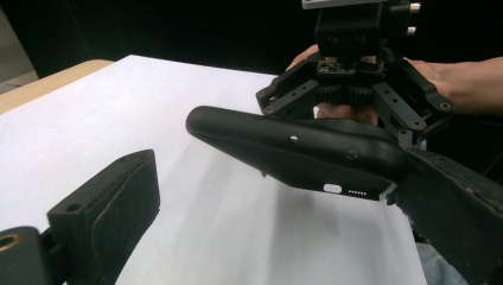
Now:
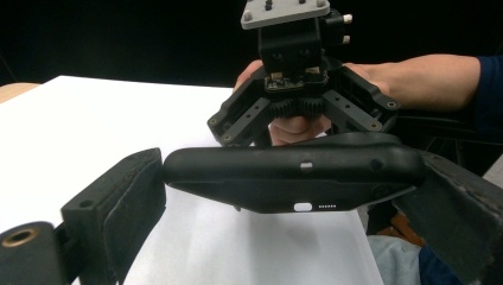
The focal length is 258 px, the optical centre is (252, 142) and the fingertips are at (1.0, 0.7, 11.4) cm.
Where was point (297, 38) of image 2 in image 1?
[355, 23]
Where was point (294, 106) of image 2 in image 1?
[342, 93]
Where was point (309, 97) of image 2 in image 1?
[358, 86]
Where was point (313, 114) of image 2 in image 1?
[360, 104]
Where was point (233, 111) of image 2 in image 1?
[282, 88]
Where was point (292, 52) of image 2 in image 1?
[348, 37]
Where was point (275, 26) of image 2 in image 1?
[336, 9]
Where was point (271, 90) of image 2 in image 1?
[321, 74]
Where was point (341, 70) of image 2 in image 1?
[399, 63]
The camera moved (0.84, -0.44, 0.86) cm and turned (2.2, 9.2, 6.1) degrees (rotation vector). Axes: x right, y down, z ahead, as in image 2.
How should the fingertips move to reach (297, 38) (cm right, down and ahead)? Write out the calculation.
Match in image 1: (355, 23)
Lens distortion: small
Corrected for the turn = (355, 23) rotated by (-2.2, -9.2, -6.1) degrees = (297, 32)
Disparity in y = 32 - 38 = -6 px, too small to triangulate
Depth by eye ≈ 16.6 cm
Right of the camera = (x - centre x) × depth / focal length = (297 - 252) × 16.6 / 258 = 2.9 cm
Down from the camera = (y - centre y) × depth / focal length = (38 - 142) × 16.6 / 258 = -6.7 cm
From the fingertips = (right, down, depth) - fingertips = (2.9, -6.7, 16.6) - (1.0, 0.7, 11.4) = (1.9, -7.4, 5.2) cm
Between the fingers? no
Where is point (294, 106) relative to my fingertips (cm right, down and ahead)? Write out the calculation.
Match in image 1: (342, 93)
Lens distortion: small
Corrected for the turn = (342, 93) rotated by (-2.2, -9.2, -6.1) degrees = (292, 98)
Disparity in y = 98 - 106 = -8 px, too small to triangulate
Depth by eye ≈ 19.9 cm
Right of the camera = (x - centre x) × depth / focal length = (294 - 252) × 19.9 / 258 = 3.2 cm
Down from the camera = (y - centre y) × depth / focal length = (106 - 142) × 19.9 / 258 = -2.8 cm
From the fingertips = (right, down, depth) - fingertips = (3.2, -2.8, 19.9) - (1.0, 0.7, 11.4) = (2.2, -3.5, 8.5) cm
Between the fingers? no
